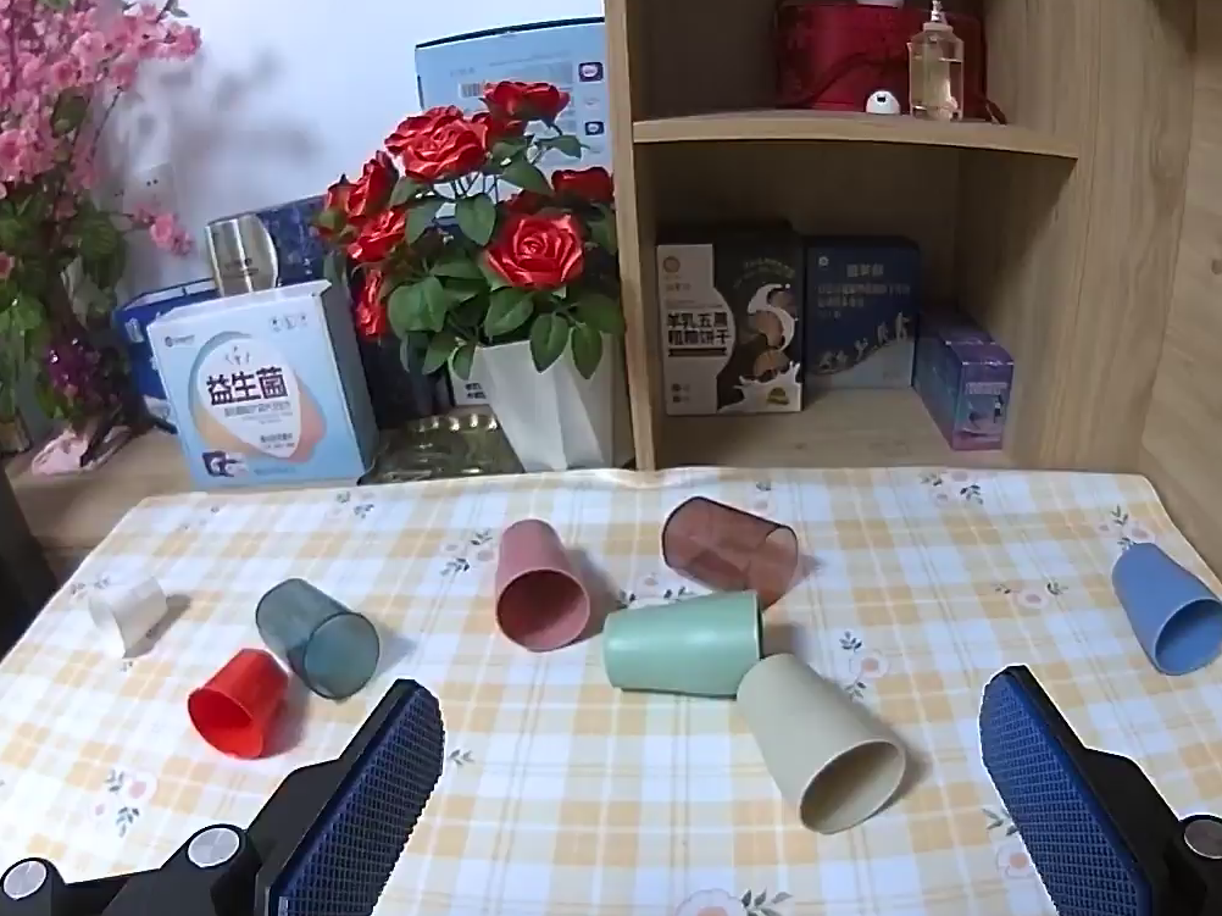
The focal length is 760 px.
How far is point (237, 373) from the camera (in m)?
0.783
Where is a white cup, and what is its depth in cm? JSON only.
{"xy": [131, 609], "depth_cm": 53.5}
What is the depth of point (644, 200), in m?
0.697
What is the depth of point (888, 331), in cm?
97.5
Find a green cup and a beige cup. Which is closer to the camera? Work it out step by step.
Green cup: at (687, 648), depth ≈ 48.7 cm
Beige cup: at (828, 751), depth ≈ 38.9 cm
Compare the depths: 38.9 < 48.7
Answer: beige cup
